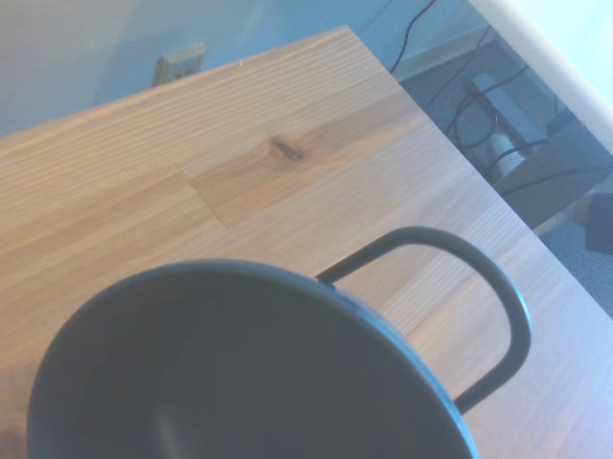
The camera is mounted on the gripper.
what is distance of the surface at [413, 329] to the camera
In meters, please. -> ~0.30 m.
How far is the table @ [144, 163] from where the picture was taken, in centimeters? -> ~29 cm.
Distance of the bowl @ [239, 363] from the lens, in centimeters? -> ~19 cm.
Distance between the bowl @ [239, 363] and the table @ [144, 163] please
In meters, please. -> ~0.14 m.
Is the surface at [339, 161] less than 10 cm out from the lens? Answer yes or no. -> No.
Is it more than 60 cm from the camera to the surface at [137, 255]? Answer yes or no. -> No.
